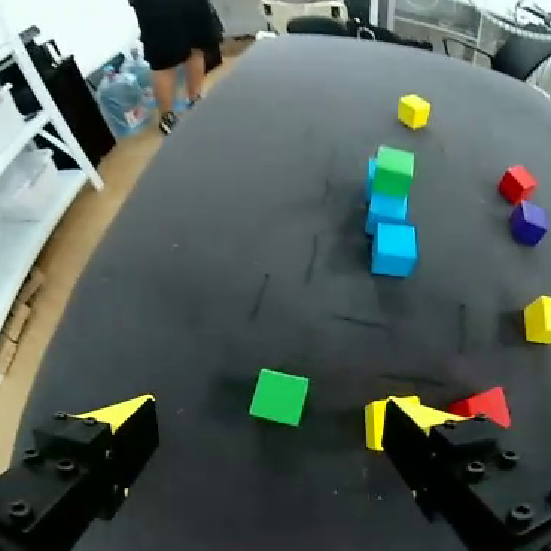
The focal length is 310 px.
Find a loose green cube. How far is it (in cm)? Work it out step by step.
Position in the image: (279, 396)
Opposite edges: (254, 391), (305, 403)
Span in the image = √((305 - 254)² + (403 - 391)²) = 52 px
True span ≈ 3.1 cm
Depth = focal length · true span / span in the image = 310 · 3.1 / 52 = 18.5 cm
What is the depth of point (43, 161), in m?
1.05
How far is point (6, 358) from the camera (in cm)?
98.2
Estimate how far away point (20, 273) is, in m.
1.01
